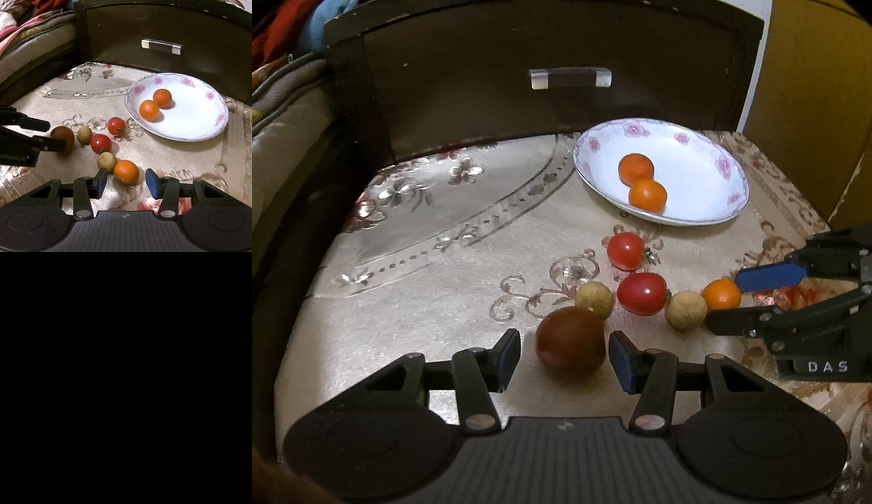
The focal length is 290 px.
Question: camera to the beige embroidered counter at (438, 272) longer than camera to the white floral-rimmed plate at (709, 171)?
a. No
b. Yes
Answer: a

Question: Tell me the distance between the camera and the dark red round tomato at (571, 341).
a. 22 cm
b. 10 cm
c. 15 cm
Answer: c

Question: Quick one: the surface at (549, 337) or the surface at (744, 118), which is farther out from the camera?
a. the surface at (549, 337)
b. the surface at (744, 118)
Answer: b

